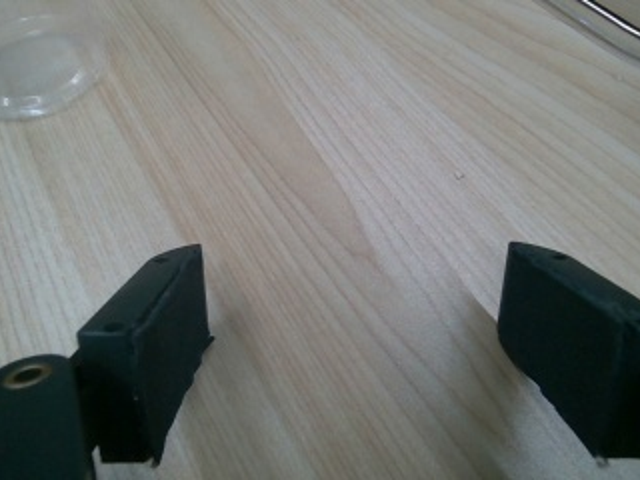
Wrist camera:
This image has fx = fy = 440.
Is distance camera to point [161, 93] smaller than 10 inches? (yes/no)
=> yes
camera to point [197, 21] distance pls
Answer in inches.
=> Depth: 7 inches.
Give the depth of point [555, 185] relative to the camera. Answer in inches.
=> 5 inches, roughly.
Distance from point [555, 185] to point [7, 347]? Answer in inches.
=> Close to 6 inches.
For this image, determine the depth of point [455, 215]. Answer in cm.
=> The camera is 12 centimeters from point [455, 215].
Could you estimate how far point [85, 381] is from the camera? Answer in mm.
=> It's roughly 60 millimeters from the lens.
